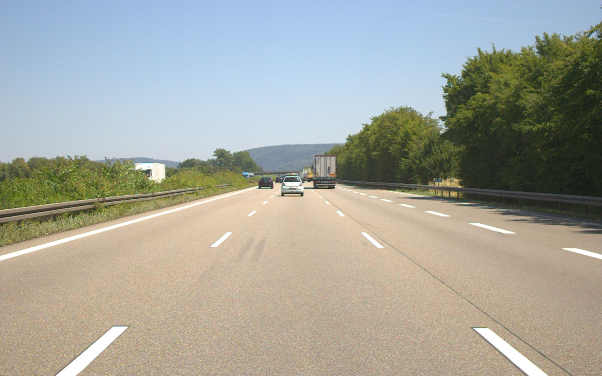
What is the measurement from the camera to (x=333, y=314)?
1180 cm

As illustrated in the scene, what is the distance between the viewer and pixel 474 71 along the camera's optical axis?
7277 centimetres

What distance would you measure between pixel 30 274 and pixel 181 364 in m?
8.43

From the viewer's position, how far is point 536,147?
202 feet

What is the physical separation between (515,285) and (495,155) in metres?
53.2

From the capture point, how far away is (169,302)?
504 inches

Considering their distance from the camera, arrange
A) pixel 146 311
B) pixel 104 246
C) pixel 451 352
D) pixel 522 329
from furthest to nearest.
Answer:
pixel 104 246, pixel 146 311, pixel 522 329, pixel 451 352

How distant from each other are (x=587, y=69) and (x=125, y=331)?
34428mm

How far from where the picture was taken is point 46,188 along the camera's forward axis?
30.9 meters

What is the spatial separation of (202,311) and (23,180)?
22.0m

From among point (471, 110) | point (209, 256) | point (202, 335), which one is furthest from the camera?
point (471, 110)

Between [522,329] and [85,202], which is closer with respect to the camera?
[522,329]

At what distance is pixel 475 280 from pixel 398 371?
7426mm

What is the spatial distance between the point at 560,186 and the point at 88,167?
24053 mm

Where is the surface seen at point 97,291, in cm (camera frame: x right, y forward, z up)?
(-263, 1400, -139)

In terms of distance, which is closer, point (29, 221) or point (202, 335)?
point (202, 335)

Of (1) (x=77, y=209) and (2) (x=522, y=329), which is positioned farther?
(1) (x=77, y=209)

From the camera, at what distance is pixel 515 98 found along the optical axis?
6062 centimetres

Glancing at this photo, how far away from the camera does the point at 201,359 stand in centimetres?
895

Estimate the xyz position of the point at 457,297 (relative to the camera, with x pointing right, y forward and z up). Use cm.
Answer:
(201, 1361, -142)

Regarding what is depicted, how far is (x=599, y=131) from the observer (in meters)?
46.6

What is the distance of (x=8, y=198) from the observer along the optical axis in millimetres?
29296

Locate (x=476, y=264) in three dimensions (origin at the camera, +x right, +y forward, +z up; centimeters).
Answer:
(307, 1862, -138)
